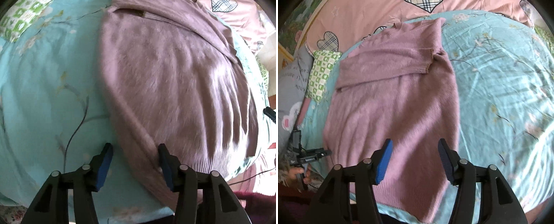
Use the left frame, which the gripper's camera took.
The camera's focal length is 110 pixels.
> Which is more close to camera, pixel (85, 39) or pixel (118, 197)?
pixel (118, 197)
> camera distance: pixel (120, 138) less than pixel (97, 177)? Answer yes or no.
no
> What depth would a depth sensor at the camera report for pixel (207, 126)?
139 millimeters
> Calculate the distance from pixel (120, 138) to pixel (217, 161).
152 millimeters
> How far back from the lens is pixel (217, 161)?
126 millimeters
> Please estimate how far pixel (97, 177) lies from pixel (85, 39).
187 millimeters
